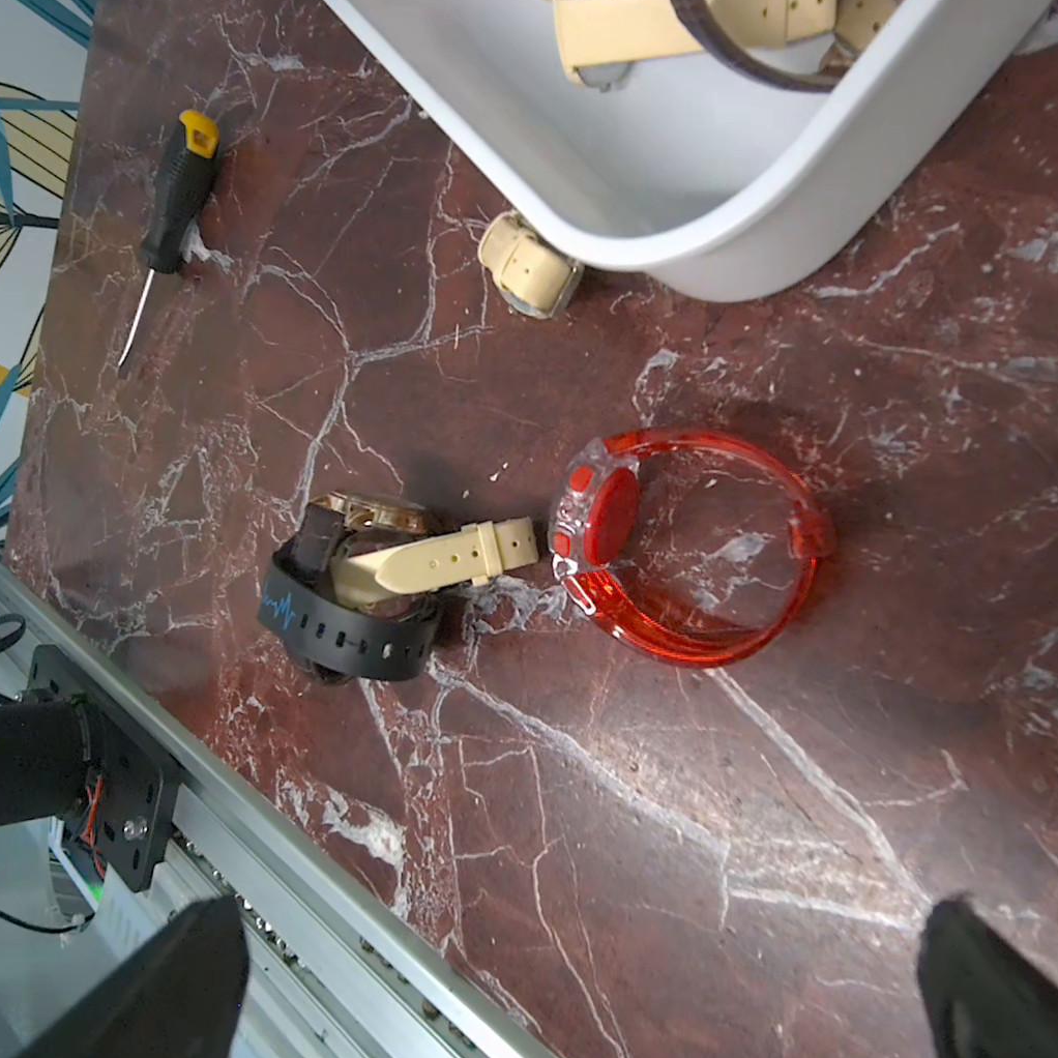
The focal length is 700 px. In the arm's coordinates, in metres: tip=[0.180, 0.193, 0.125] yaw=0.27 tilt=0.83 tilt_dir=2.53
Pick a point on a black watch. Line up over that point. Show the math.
Black watch: pixel (345, 614)
Where the gripper would land: (814, 792)
Gap right in the image ≈ -0.132 m
Gap up in the image ≈ 0.045 m
Image right, in the arm's axes = (cos(yaw), sin(yaw)) = (cos(0.27), sin(0.27)) = (0.964, 0.267)
Image up, in the arm's axes = (-sin(yaw), cos(yaw)) = (-0.267, 0.964)
Move = gap right × image right + gap up × image up = -0.132 × (0.964, 0.267) + 0.045 × (-0.267, 0.964) = (-0.139, 0.008) m
Target = tip + move = (0.180, 0.193) + (-0.139, 0.008) = (0.041, 0.201) m
Distance to move = √((-0.139)² + 0.008²) = 0.139 m
Lined up before the move (within 0.02 m)? 0.139 ≥ 0.02, so no
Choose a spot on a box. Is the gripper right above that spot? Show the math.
Box: pixel (718, 240)
Where the gripper would land: (814, 792)
Gap right in the image ≈ 0.003 m
Gap up in the image ≈ 0.116 m
Image right, in the arm's axes = (cos(yaw), sin(yaw)) = (cos(0.27), sin(0.27)) = (0.964, 0.267)
Image up, in the arm's axes = (-sin(yaw), cos(yaw)) = (-0.267, 0.964)
Move = gap right × image right + gap up × image up = 0.003 × (0.964, 0.267) + 0.116 × (-0.267, 0.964) = (-0.028, 0.113) m
Target = tip + move = (0.180, 0.193) + (-0.028, 0.113) = (0.152, 0.306) m
Distance to move = √((-0.028)² + 0.113²) = 0.116 m
Lined up (within 0.02 m)? 0.116 ≥ 0.02, so no
